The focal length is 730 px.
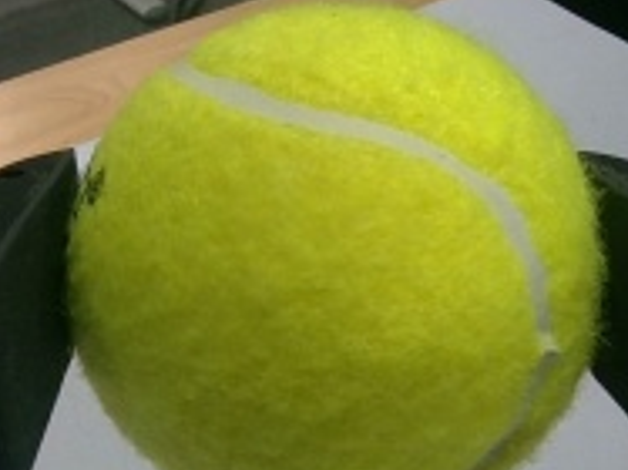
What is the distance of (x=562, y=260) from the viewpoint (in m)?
0.067

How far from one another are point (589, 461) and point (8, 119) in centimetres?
35.5

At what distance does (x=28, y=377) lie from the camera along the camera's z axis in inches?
3.25

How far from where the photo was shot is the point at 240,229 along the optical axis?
60mm

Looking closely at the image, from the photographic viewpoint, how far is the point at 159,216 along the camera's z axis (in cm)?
6.4

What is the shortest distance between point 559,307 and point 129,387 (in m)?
0.041

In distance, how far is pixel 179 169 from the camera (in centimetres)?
6.3

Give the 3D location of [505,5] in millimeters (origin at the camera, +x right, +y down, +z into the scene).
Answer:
(145, -175, 572)

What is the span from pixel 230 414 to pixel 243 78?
0.098 ft

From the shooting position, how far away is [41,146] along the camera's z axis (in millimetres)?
410

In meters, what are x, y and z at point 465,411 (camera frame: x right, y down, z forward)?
(0.013, 0.015, 0.063)

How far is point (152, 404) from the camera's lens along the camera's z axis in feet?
0.223

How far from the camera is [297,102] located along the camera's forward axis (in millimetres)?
63

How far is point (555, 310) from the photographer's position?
66 millimetres

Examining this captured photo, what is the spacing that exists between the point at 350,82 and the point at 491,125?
1.3 centimetres

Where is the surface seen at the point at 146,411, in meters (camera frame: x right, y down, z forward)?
(-0.016, 0.017, 0.069)
